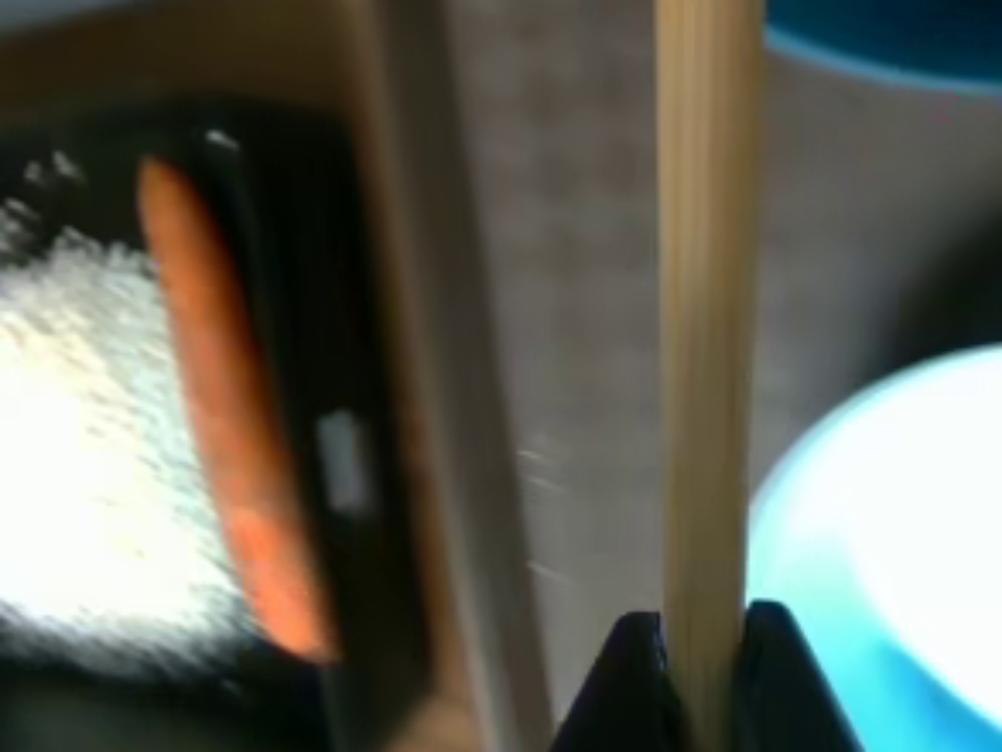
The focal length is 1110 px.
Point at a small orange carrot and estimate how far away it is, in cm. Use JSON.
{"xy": [213, 329], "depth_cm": 28.2}
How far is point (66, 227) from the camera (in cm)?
32.4
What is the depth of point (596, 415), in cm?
25.7
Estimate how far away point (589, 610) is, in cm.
26.8
